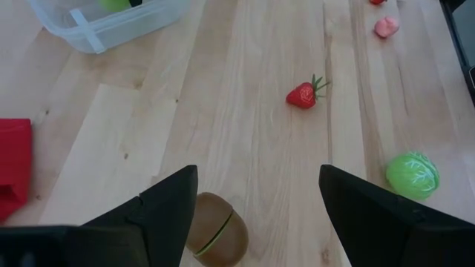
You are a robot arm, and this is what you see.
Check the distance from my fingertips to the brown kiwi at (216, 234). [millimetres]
106
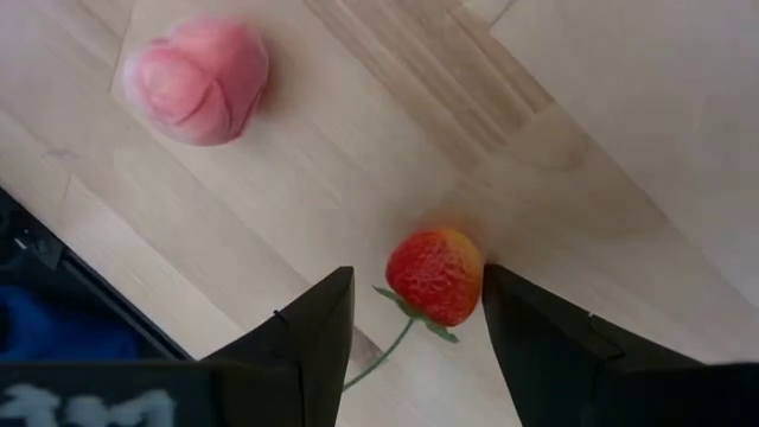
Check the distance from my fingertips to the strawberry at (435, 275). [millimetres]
16
